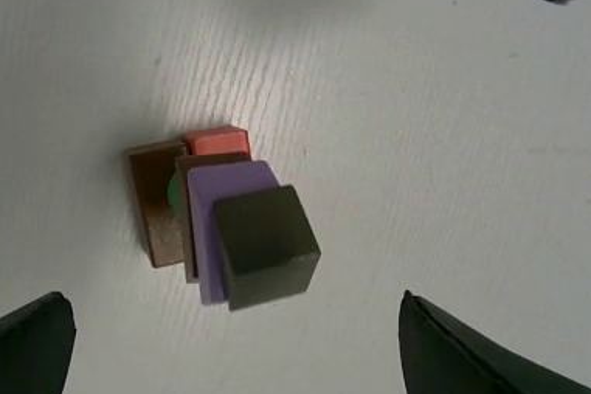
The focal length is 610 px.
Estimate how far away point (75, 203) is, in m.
0.322
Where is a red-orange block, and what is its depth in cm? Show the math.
Position in the image: (221, 140)
Endpoints: (185, 139), (248, 141)
Apparent span = √((248 − 185)² + (141 − 139)²) = 63 px
Physical span ≈ 3.2 cm
Depth = focal length × physical span ÷ apparent span = 610 × 3.2 ÷ 63 = 31.0 cm
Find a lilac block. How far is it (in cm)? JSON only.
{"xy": [217, 182], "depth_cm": 21.3}
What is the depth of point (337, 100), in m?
0.349
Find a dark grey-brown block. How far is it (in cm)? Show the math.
Position in the image: (269, 244)
Endpoints: (257, 192), (278, 297)
Apparent span = √((278 − 257)² + (297 − 192)²) = 107 px
Physical span ≈ 3.6 cm
Depth = focal length × physical span ÷ apparent span = 610 × 3.6 ÷ 107 = 20.5 cm
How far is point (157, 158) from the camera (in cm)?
30.1
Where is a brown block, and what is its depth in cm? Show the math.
Position in the image: (152, 160)
Endpoints: (155, 145), (178, 260)
Apparent span = √((178 − 155)² + (260 − 145)²) = 117 px
Physical span ≈ 6.0 cm
Depth = focal length × physical span ÷ apparent span = 610 × 6.0 ÷ 117 = 31.3 cm
